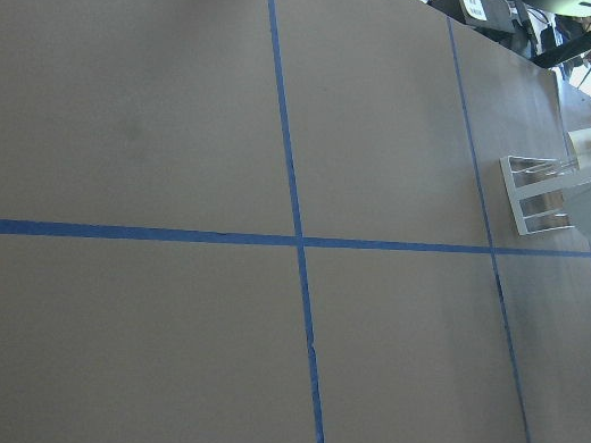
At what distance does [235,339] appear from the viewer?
18.18 inches

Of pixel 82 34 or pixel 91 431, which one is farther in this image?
pixel 82 34

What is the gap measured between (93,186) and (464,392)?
1.689 feet

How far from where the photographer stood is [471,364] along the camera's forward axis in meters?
0.70

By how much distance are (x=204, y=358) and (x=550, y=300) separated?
0.68 metres

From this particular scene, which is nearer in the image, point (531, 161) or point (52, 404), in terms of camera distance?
point (52, 404)

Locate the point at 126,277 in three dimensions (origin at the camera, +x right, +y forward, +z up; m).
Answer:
(-0.131, 0.406, -0.044)

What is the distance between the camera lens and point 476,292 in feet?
2.45

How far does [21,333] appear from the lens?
1.137ft

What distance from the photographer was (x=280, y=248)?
1.706 feet

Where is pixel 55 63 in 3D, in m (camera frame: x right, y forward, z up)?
(-0.188, 0.403, 0.124)

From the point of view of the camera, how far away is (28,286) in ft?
1.17

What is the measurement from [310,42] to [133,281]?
368 millimetres

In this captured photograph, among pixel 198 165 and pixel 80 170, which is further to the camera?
pixel 198 165

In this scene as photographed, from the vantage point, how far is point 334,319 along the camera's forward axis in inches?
21.58

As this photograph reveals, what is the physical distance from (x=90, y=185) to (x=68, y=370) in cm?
13.7

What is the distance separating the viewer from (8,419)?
1.086 ft

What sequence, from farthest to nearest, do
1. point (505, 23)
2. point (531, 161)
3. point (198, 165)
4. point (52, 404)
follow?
point (505, 23) → point (531, 161) → point (198, 165) → point (52, 404)

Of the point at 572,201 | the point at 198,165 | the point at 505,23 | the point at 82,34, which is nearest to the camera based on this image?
the point at 82,34

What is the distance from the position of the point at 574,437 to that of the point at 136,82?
83.2 cm

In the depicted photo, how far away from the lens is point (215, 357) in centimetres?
44.4

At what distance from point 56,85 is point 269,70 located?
23.7 cm

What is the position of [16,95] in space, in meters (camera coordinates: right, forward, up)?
(-0.205, 0.377, 0.092)
